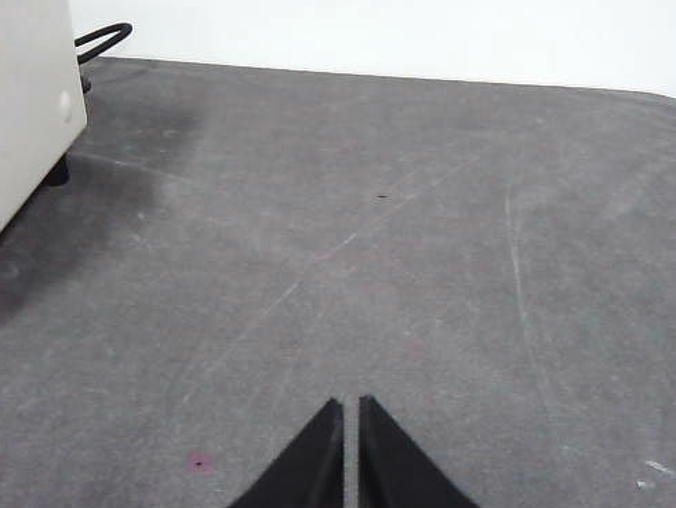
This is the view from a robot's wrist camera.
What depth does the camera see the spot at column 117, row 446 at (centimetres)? 24.9cm
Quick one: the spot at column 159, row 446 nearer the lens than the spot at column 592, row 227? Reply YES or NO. YES
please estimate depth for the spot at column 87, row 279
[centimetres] 34.1cm
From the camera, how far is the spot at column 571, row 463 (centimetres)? 25.8cm
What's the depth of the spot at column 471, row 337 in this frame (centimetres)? 32.2cm
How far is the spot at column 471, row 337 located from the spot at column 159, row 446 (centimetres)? 16.2cm
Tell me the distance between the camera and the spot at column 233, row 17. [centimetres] 65.9cm
